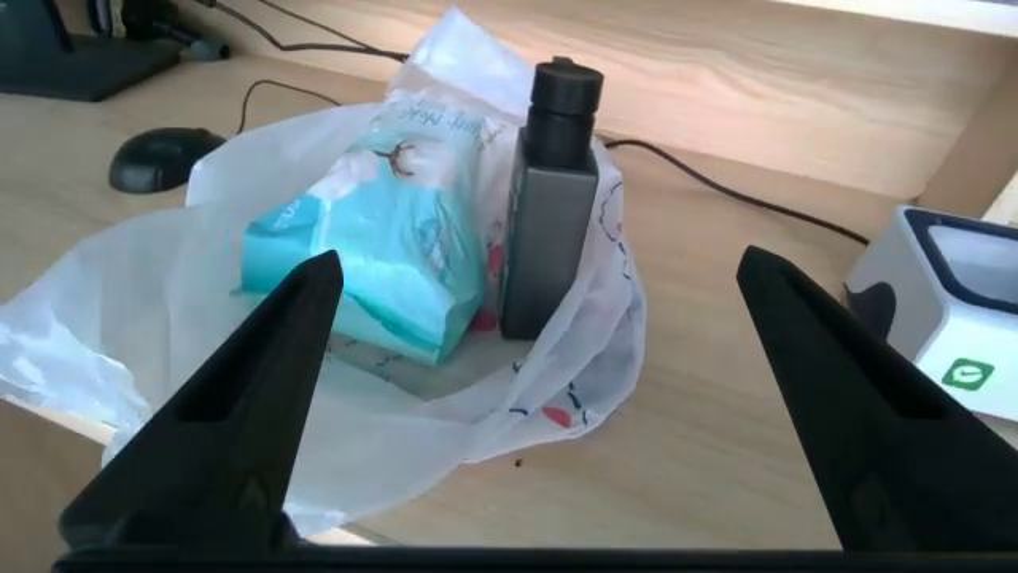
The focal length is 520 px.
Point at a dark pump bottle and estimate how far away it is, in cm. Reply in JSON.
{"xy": [551, 198], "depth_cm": 22.6}
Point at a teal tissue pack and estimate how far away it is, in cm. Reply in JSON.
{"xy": [374, 253], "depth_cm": 22.4}
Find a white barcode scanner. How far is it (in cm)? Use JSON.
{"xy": [942, 335], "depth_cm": 26.7}
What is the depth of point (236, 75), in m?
0.600
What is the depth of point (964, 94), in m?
0.468
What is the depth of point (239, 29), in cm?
67.4
